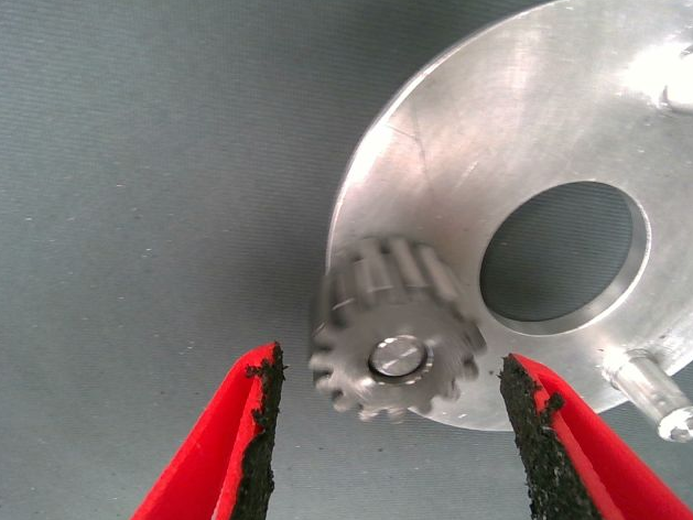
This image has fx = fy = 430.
**Between the point at [181, 416] and the point at [181, 315], what's the distance? Use inches.**
Just about 1.7 inches.

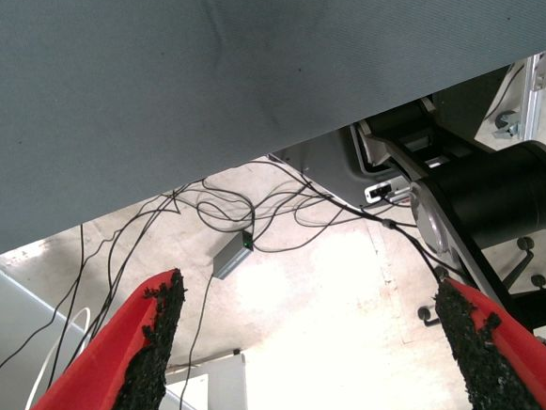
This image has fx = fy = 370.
**Between the point at [503, 136] and the point at [279, 304], what's the distance? Use inches.**
Just about 46.3 inches.

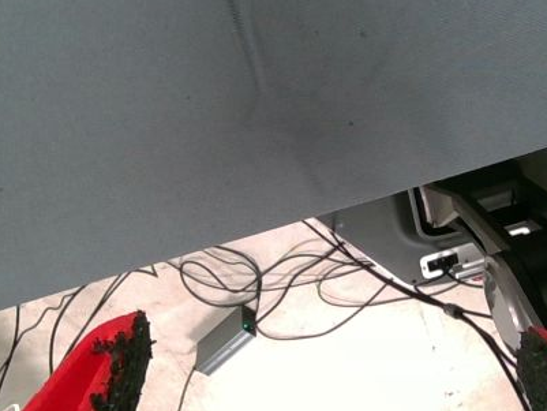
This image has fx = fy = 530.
**Between the point at [375, 8] and the point at [398, 104], what's the distance? Use inches.**
Just about 1.7 inches.

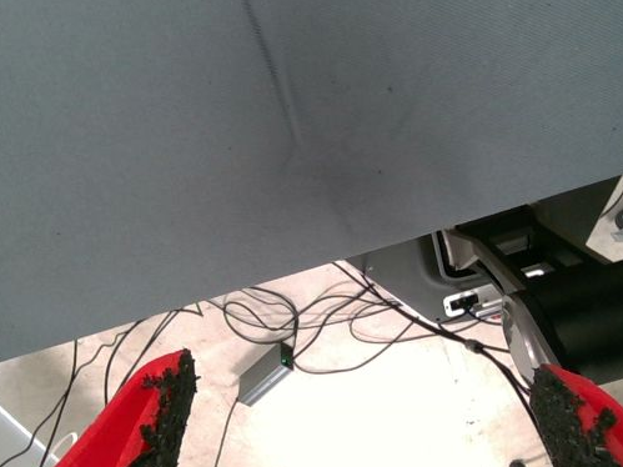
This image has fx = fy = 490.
**Between the point at [323, 195] and the point at [395, 142], what's the distance? Use inches.**
Just about 1.6 inches.

